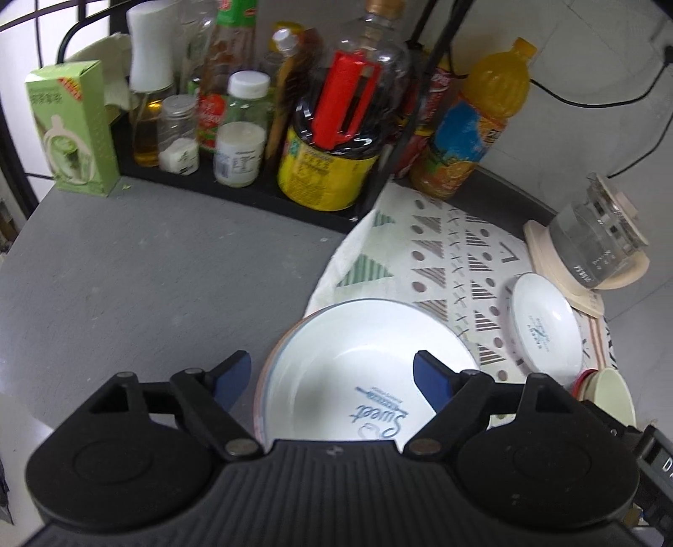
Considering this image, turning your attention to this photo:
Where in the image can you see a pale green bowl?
[609, 391]

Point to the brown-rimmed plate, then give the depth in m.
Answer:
[263, 378], 0.219 m

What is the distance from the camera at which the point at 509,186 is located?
1.602 ft

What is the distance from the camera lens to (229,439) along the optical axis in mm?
63

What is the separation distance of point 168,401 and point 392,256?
30.9cm

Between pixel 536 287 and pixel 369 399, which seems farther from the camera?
pixel 536 287

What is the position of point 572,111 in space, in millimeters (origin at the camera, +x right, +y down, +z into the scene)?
(387, -273, 340)

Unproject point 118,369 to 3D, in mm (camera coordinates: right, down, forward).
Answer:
(-185, 77, 216)

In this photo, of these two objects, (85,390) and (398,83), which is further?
(398,83)

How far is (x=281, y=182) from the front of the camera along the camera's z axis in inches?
13.12

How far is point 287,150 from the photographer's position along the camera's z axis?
12.01 inches

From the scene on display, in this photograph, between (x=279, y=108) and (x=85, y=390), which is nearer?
(x=85, y=390)

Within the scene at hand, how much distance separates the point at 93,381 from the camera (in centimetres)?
20.1

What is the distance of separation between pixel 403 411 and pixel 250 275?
0.194 meters

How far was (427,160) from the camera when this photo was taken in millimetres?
412

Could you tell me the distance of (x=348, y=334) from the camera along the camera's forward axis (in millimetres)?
276

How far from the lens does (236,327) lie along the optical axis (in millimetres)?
270

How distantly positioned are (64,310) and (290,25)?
1.169 ft

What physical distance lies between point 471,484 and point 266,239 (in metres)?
0.309
